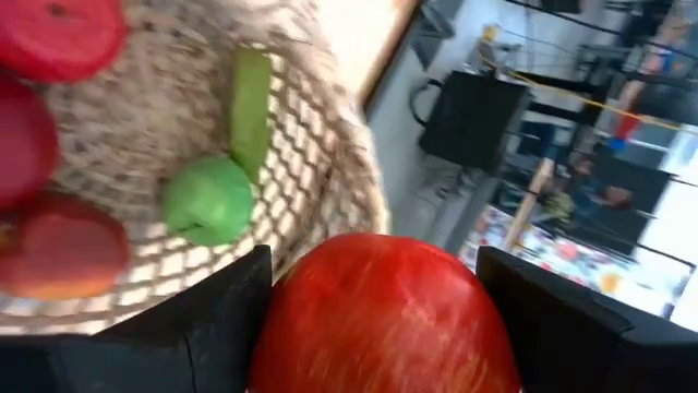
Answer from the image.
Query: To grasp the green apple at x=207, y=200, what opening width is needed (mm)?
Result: About 74 millimetres across.
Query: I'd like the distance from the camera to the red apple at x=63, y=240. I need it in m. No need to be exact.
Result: I'd estimate 0.23 metres.
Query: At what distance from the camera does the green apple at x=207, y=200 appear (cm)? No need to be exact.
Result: Its depth is about 30 centimetres.
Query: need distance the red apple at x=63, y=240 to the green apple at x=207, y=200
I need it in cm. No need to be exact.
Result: Roughly 10 centimetres in a straight line.
